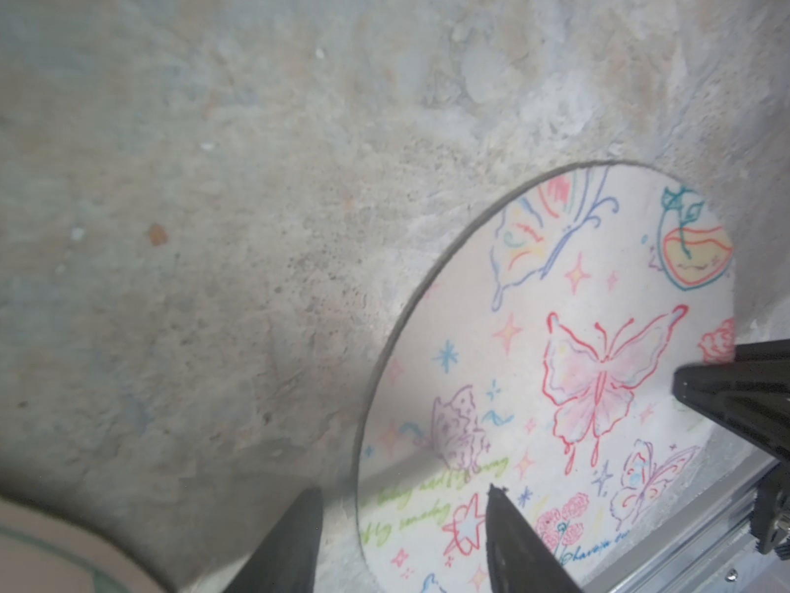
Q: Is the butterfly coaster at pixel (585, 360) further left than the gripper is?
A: no
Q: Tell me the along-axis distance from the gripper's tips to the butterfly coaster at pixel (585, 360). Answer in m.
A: Looks like 0.037 metres.
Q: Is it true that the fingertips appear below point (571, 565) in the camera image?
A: No.
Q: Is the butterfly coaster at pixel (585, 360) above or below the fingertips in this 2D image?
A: The butterfly coaster at pixel (585, 360) appears above the fingertips in the 2D image.
